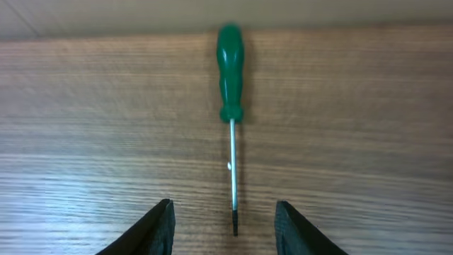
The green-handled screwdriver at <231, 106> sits 7 cm from the gripper's fingertips.
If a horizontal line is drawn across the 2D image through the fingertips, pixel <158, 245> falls below it.
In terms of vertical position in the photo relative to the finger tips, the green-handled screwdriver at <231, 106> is further up.
